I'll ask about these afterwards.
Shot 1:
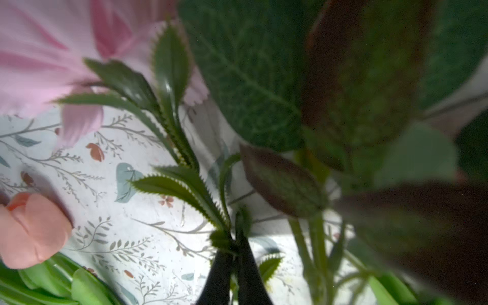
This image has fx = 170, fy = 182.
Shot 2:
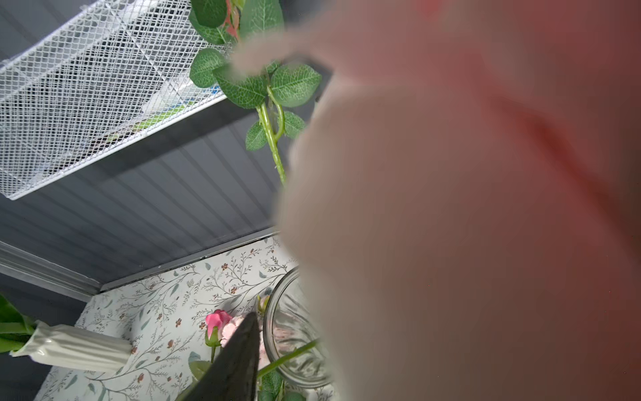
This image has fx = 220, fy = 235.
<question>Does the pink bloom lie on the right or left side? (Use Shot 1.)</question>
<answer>left</answer>
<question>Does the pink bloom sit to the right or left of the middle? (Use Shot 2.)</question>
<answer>left</answer>
